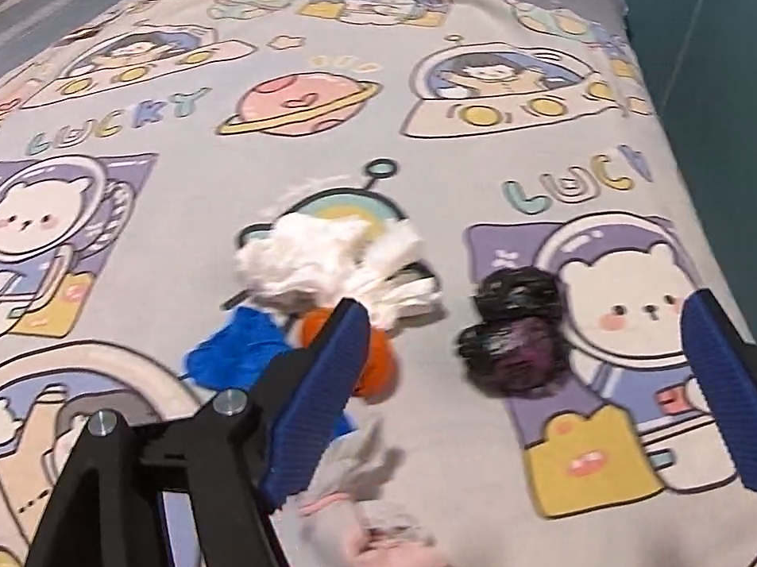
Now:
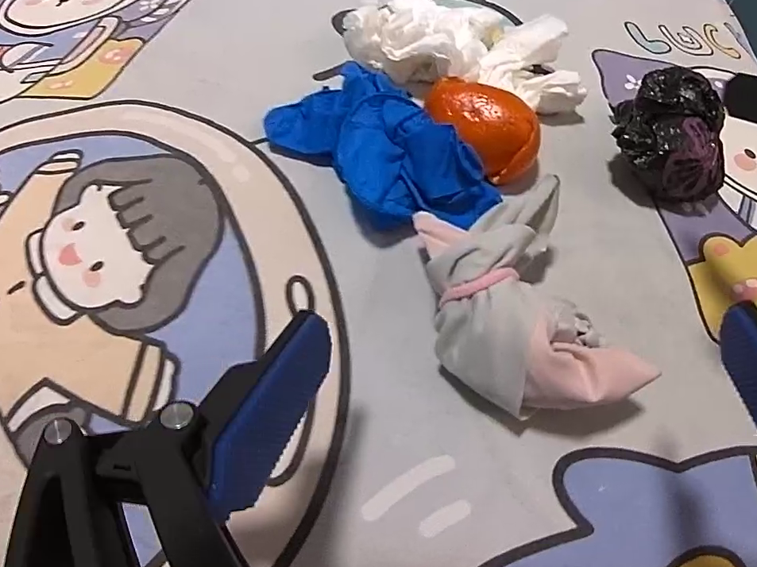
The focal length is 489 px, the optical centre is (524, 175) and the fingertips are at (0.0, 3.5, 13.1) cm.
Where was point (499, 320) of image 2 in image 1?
[326, 534]
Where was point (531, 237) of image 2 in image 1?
[357, 465]
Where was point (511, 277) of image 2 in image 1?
[337, 500]
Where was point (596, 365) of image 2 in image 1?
[393, 561]
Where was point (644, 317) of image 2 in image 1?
[469, 505]
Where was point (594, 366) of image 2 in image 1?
[392, 562]
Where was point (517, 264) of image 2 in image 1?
[350, 484]
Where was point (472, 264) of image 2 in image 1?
[308, 494]
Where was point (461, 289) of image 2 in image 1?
[306, 509]
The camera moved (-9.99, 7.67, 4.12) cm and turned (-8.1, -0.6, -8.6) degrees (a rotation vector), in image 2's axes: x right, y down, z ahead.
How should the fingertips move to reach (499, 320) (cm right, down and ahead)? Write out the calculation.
In image 1: (326, 534)
Lens distortion: too large to triangulate
Depth by eye: about 13.7 cm
Right of the camera = (x - centre x) * depth / focal length = (499 - 524) * 13.7 / 489 = -0.7 cm
Down from the camera = (y - centre y) * depth / focal length = (320 - 175) * 13.7 / 489 = 4.1 cm
From the fingertips = (right, down, depth) - fingertips = (-0.7, 4.1, 13.7) - (0.0, 3.5, 13.1) = (-0.7, 0.6, 0.6) cm
Would the fingertips close on that exact spot? yes
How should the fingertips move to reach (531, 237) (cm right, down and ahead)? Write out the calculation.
In image 1: (357, 465)
Lens distortion: too large to triangulate
Depth by eye: about 17.0 cm
Right of the camera = (x - centre x) * depth / focal length = (531 - 524) * 17.0 / 489 = 0.2 cm
Down from the camera = (y - centre y) * depth / focal length = (237 - 175) * 17.0 / 489 = 2.2 cm
From the fingertips = (right, down, depth) - fingertips = (0.2, 2.2, 17.0) - (0.0, 3.5, 13.1) = (0.2, -1.3, 3.9) cm
Would the fingertips close on that exact spot? no
